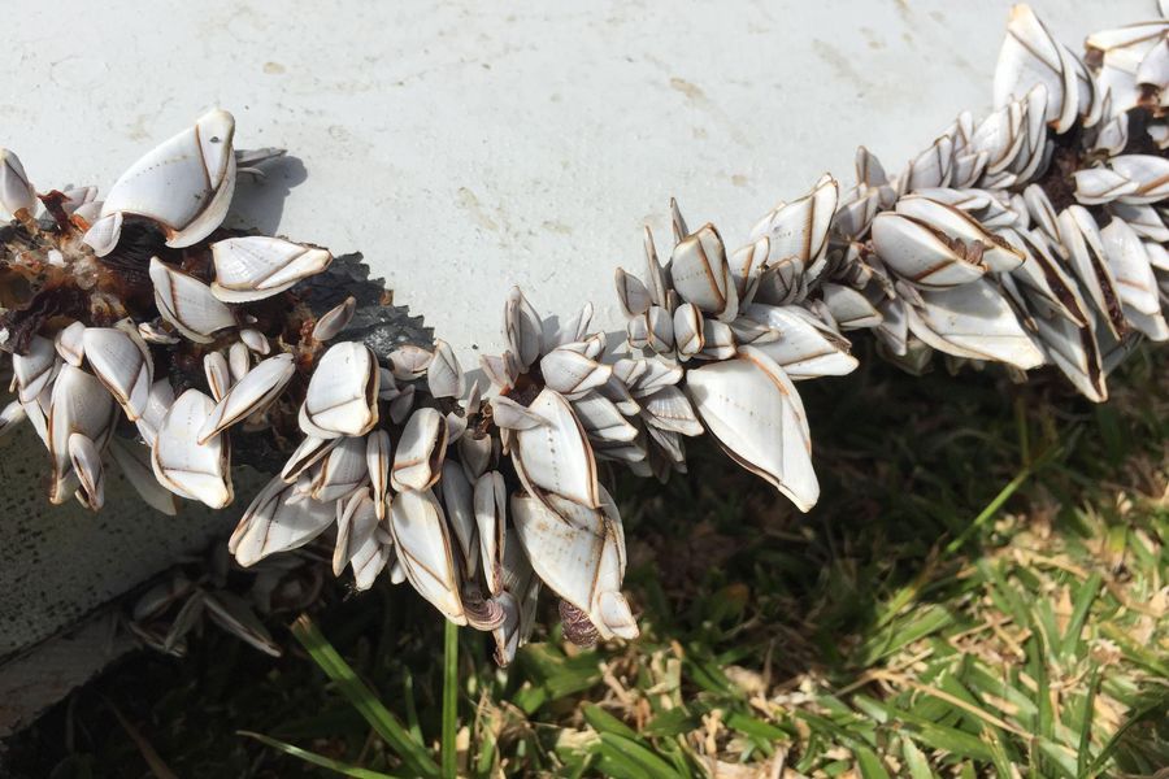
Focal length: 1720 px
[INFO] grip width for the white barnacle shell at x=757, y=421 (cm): 1.7
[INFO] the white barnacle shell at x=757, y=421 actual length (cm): 3.2
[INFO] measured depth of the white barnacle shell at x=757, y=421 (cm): 31.8
